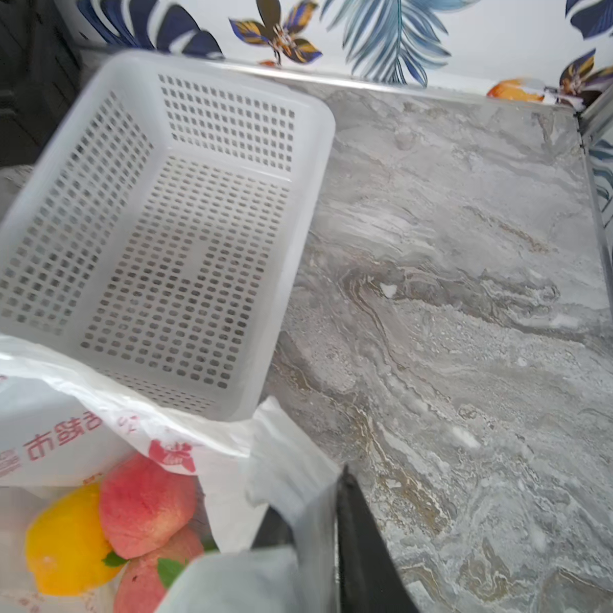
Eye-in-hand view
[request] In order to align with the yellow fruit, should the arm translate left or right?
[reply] left
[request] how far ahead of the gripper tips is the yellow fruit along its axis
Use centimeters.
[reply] 7.7
